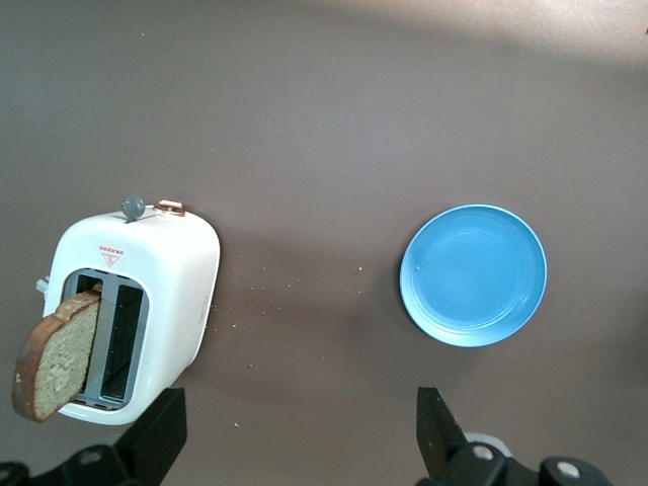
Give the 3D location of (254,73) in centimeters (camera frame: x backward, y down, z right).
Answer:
(-51.2, -22.8, -9.5)

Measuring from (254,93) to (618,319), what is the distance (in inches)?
23.85

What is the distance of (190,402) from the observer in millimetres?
583

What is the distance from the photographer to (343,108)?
0.519m

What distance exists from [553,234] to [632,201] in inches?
4.56

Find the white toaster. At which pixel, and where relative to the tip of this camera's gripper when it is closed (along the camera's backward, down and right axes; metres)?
(153, 294), offset (-0.223, -0.016, -0.162)

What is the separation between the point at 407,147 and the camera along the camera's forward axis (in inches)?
20.78

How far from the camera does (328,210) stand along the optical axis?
54.0cm

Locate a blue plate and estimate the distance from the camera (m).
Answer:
[475,276], 0.549 m

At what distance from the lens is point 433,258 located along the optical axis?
54.5cm

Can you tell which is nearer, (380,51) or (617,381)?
(380,51)

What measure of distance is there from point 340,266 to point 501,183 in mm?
249

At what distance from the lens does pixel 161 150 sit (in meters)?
0.526

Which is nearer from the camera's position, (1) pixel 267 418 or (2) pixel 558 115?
(2) pixel 558 115

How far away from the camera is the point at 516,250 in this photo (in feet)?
1.770

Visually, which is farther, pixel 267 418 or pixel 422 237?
pixel 267 418

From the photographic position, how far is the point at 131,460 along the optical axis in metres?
0.112

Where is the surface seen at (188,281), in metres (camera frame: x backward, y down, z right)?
(-0.427, 0.038, -0.151)

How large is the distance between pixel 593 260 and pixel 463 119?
10.82 inches
